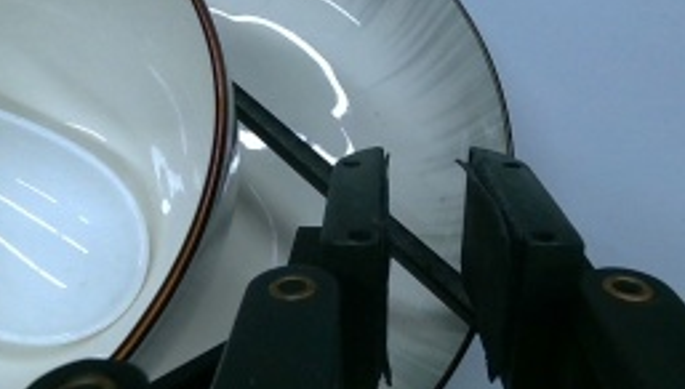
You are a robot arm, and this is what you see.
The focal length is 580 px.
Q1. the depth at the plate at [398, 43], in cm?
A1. 16.3 centimeters

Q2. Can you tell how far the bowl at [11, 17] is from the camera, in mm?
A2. 130 millimeters

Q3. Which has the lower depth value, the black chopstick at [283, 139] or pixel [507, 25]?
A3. the black chopstick at [283, 139]

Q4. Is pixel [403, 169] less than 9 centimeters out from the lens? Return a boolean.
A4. false

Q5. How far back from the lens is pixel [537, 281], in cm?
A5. 7.4 centimeters

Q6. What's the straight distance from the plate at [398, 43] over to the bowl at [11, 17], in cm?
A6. 9.5 centimeters

